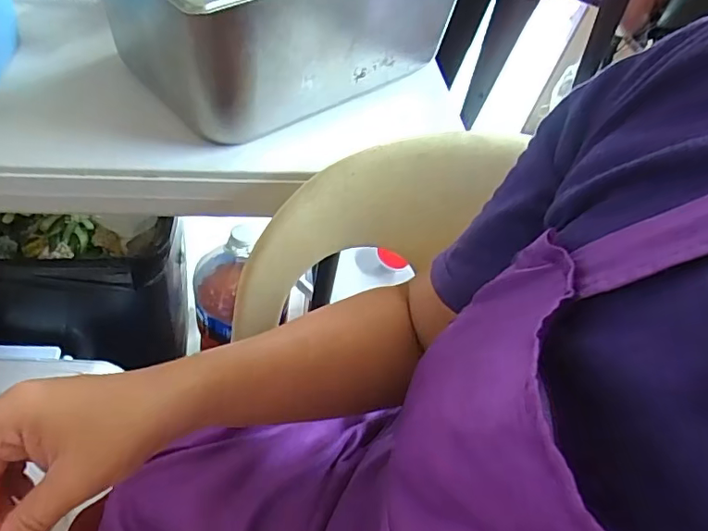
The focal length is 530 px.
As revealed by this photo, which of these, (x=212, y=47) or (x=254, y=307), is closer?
(x=212, y=47)

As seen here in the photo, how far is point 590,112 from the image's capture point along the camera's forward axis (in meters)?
0.274

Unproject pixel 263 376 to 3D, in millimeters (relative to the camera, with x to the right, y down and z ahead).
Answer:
(-54, 64, 304)

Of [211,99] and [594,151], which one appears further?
[211,99]

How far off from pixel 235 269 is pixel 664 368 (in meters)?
0.822

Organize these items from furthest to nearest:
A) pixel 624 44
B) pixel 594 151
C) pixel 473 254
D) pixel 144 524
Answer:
1. pixel 624 44
2. pixel 144 524
3. pixel 473 254
4. pixel 594 151

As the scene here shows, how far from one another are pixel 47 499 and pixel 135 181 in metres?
0.251

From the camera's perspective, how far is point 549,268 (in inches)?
9.24

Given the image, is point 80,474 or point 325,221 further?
point 325,221

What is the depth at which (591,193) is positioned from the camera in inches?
9.58

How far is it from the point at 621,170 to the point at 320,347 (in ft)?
0.616

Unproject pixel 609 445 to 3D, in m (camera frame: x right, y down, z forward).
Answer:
(0.074, 0.054, 0.176)

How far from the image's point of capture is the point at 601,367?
7.52 inches

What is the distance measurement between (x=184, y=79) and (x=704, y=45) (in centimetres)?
31.0

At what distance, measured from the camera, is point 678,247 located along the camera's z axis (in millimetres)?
195

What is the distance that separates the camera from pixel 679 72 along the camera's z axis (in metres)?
0.244

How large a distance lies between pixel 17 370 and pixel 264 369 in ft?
1.629

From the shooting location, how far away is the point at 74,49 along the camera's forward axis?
507 millimetres

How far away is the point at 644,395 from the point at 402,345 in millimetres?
211

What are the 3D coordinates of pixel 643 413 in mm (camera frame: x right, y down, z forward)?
(82, 43, 173)

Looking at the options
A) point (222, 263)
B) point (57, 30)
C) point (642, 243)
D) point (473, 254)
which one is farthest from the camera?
point (222, 263)

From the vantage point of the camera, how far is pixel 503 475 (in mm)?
175

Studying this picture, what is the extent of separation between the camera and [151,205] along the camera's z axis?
413mm
